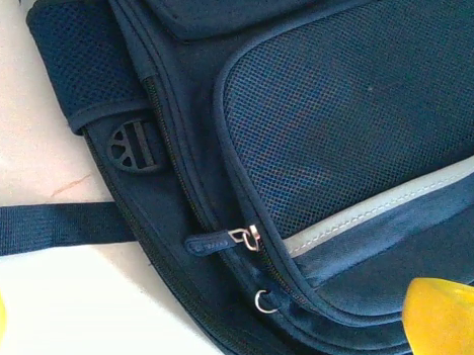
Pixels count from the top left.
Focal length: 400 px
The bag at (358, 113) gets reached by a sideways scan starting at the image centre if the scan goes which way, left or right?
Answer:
right
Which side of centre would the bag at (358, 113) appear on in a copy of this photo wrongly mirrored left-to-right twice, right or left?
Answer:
right
